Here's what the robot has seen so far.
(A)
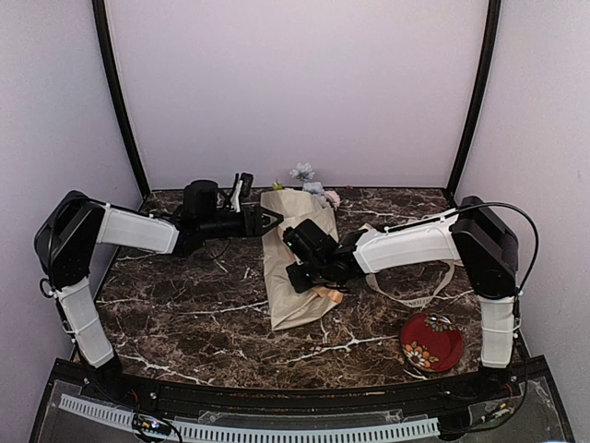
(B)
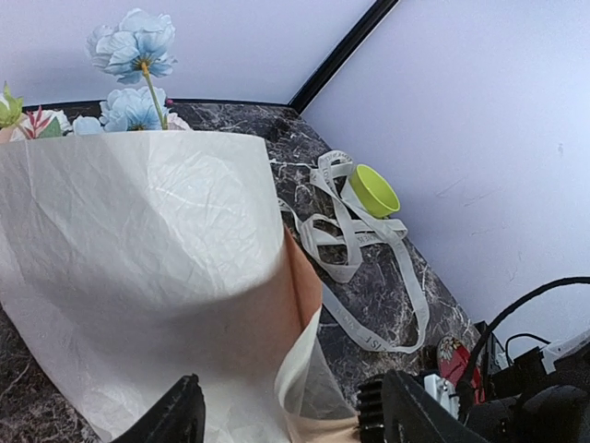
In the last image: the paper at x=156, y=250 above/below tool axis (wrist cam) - 2.0 centimetres up
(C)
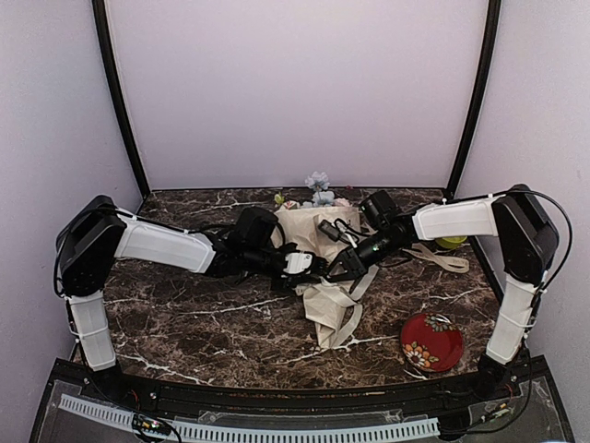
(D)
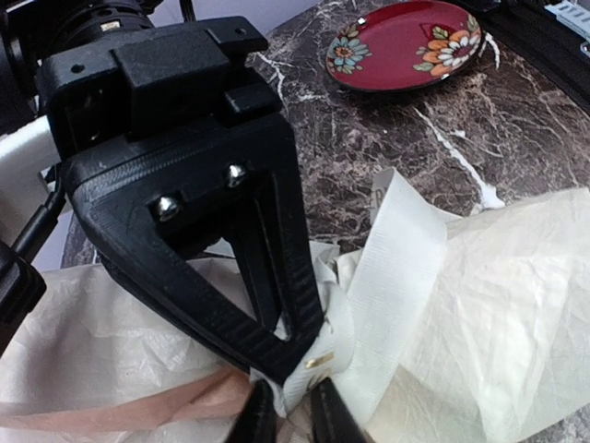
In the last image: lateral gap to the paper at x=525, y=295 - 6.8 centimetres right
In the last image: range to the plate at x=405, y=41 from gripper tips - 31.3 centimetres
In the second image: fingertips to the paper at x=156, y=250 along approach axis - 5.6 centimetres
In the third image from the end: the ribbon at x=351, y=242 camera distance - 46.8 centimetres
